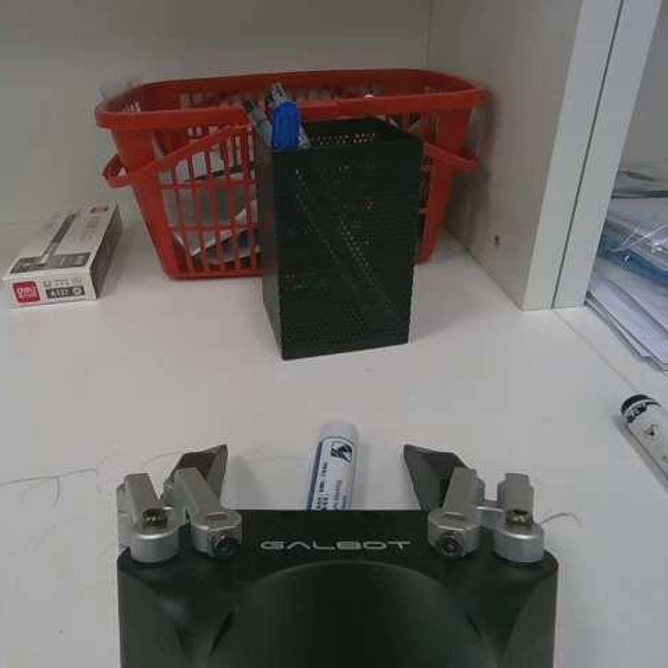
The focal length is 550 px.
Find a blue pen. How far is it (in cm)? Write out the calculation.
Pixel: (285, 127)
Edge pixels: (285, 103), (285, 149)
Size in pixels = 149 - 103 = 46 px
Actual size: about 1.9 cm
Depth = focal length * actual size / size in pixels = 550 * 1.9 / 46 = 22.7 cm
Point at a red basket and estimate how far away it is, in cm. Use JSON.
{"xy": [201, 155], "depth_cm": 33.0}
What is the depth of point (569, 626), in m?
0.165
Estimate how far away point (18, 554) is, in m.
0.196
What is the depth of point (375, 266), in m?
0.276
